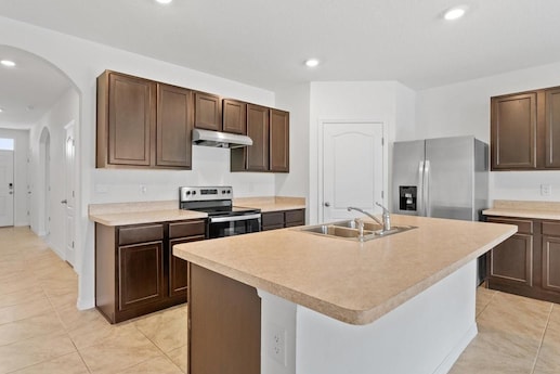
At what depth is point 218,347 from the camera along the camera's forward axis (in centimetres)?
137

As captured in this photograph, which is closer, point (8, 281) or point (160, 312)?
point (160, 312)

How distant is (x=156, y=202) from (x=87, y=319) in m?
1.27

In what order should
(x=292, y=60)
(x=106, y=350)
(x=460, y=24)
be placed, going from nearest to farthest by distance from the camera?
(x=106, y=350)
(x=460, y=24)
(x=292, y=60)

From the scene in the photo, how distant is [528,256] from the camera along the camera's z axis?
11.5 feet

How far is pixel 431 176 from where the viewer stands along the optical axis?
387 centimetres

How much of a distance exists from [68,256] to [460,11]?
17.3 feet

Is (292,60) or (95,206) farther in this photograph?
(292,60)

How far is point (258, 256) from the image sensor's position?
1.34m

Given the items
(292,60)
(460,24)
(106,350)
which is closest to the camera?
(106,350)

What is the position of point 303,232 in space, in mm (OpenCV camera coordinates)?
(140, 278, 1963)

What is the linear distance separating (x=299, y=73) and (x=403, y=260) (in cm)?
316

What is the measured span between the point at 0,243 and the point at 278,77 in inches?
229

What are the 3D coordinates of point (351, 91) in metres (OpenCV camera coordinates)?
(0.96, -1.31, 4.36)

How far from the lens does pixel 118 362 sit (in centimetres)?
210

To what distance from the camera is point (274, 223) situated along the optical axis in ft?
13.2

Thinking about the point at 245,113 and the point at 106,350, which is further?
the point at 245,113

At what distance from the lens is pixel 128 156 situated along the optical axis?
9.48ft

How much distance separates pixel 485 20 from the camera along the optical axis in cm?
270

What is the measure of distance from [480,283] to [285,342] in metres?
3.70

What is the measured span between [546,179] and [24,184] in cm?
1009

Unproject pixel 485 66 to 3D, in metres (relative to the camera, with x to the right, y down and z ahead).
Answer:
(2.39, -1.41, 3.83)

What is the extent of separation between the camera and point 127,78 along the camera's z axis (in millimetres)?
2862
